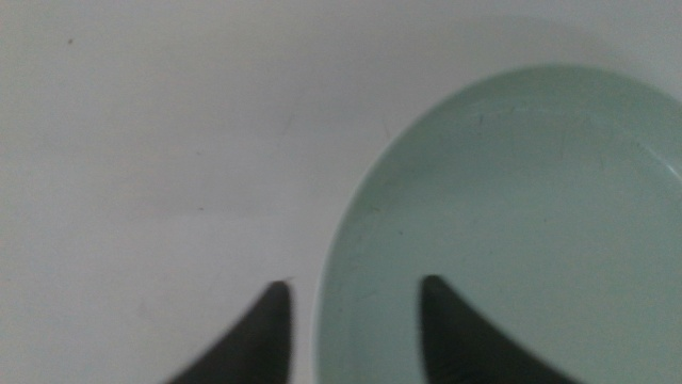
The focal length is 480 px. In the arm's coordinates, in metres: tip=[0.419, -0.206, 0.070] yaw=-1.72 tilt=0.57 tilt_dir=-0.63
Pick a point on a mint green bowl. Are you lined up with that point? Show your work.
Mint green bowl: at (517, 201)
Spot straight below the gripper: (318, 295)
Gap right in the image ≈ 0.077 m
Gap up in the image ≈ 0.030 m
Image right, in the arm's axes = (cos(yaw), sin(yaw)) = (cos(-1.72), sin(-1.72)) = (-0.149, -0.989)
Image up, in the arm's axes = (-sin(yaw), cos(yaw)) = (0.989, -0.149)
Move = gap right * image right + gap up * image up = 0.077 * (-0.149, -0.989) + 0.030 * (0.989, -0.149) = (0.018, -0.081) m
Target = tip + move = (0.419, -0.206) + (0.018, -0.081) = (0.437, -0.287) m
Length of the move = sqrt(0.018^2 + (-0.081)^2) = 0.083 m
Lined up (within 0.02 m)? 0.083 >= 0.02, so no
